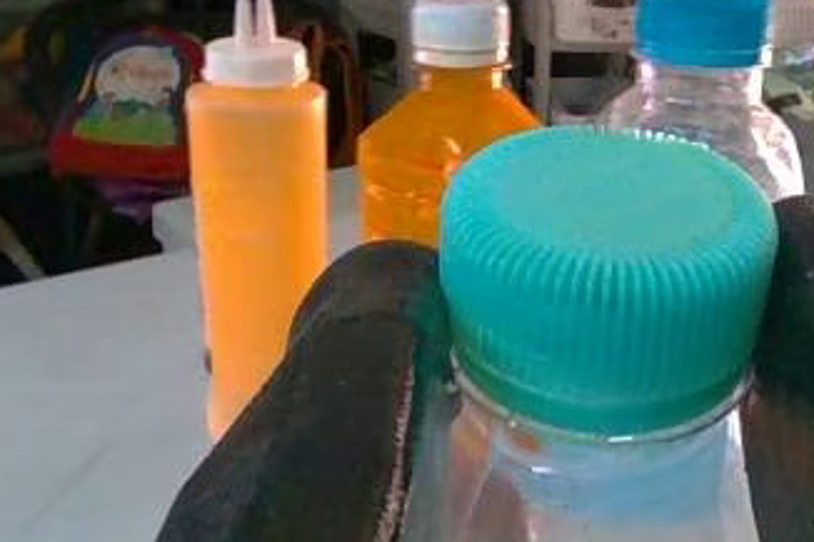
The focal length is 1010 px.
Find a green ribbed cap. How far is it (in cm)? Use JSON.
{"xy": [603, 256], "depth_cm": 8.2}
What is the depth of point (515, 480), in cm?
9.2
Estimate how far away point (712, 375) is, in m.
0.085
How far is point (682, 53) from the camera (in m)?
0.220
